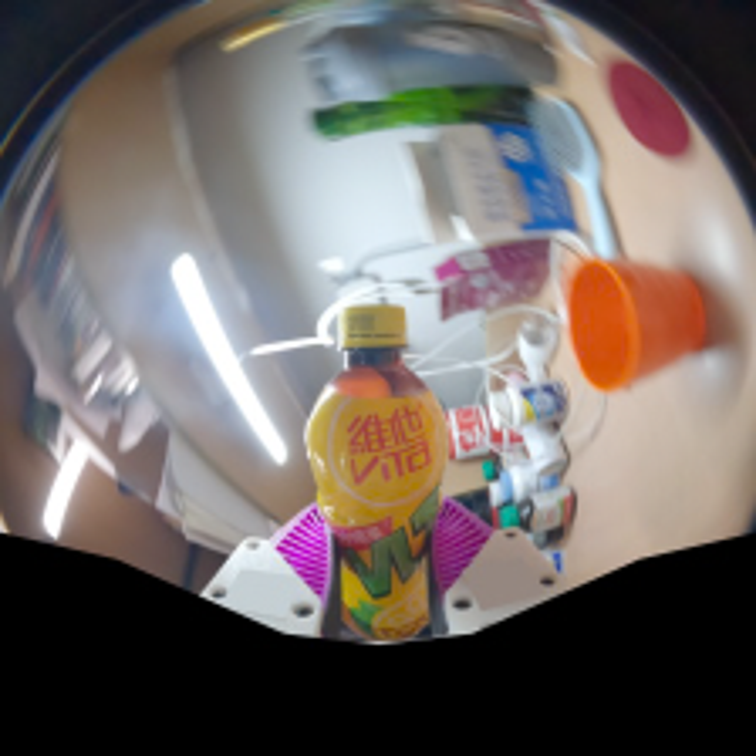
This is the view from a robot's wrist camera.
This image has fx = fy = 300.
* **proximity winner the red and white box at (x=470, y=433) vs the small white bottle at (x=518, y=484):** The small white bottle.
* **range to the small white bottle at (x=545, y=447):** 0.36 meters.
